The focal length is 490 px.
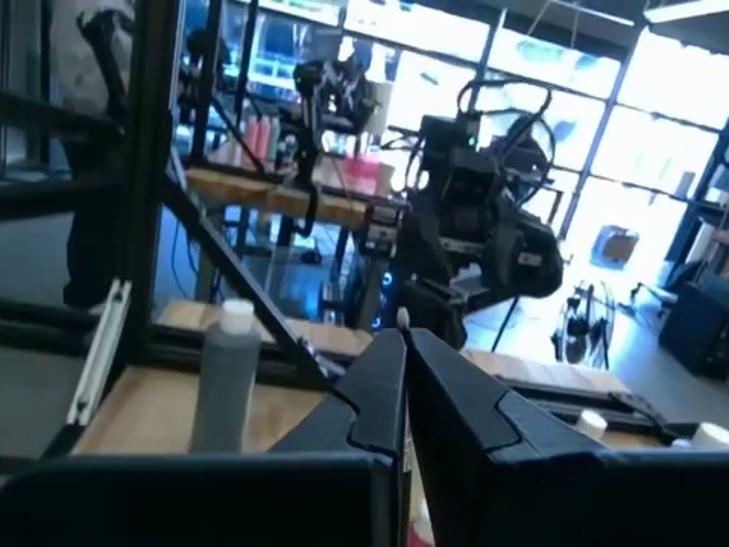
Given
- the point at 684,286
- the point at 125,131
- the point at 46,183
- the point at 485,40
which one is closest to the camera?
the point at 125,131

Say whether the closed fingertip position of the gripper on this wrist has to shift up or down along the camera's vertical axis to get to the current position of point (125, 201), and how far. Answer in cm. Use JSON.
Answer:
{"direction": "up", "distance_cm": 9.2}

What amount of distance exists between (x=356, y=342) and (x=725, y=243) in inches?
139.61

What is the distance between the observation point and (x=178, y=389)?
1.819ft

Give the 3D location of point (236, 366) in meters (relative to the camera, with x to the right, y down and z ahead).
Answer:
(-0.111, 0.081, 0.430)

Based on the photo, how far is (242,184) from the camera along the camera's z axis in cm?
146.5

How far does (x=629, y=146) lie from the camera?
166.17 inches

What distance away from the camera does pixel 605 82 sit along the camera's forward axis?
4.04m

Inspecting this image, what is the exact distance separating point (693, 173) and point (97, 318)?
4.82m

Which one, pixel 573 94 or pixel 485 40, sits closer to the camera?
pixel 485 40

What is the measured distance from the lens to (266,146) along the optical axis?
184.8 centimetres

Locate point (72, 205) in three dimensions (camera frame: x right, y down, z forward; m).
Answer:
(-0.356, -0.083, 0.601)

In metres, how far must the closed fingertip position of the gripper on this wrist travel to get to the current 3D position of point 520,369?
0.71

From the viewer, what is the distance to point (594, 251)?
14.690ft

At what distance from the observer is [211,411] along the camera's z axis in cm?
44.7

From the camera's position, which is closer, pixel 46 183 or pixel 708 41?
pixel 46 183

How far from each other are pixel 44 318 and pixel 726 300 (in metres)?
3.51

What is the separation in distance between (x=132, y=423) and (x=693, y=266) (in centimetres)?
435.2

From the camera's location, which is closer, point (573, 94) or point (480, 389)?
point (480, 389)

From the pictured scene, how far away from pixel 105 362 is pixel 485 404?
529mm

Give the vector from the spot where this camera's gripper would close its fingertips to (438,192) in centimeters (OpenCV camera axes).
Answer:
(6.0, -9.6, 36.9)

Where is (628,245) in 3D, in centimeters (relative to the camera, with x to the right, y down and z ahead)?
(235.0, -25.2, 437.2)

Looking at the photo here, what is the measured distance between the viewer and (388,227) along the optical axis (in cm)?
46.8

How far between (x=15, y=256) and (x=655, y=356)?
3654 mm

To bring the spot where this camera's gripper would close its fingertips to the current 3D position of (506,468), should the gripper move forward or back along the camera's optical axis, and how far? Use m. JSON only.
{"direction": "back", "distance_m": 0.053}

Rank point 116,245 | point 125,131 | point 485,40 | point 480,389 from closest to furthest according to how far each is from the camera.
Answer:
point 480,389, point 125,131, point 116,245, point 485,40

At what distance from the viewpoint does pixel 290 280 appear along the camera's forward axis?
2.49m
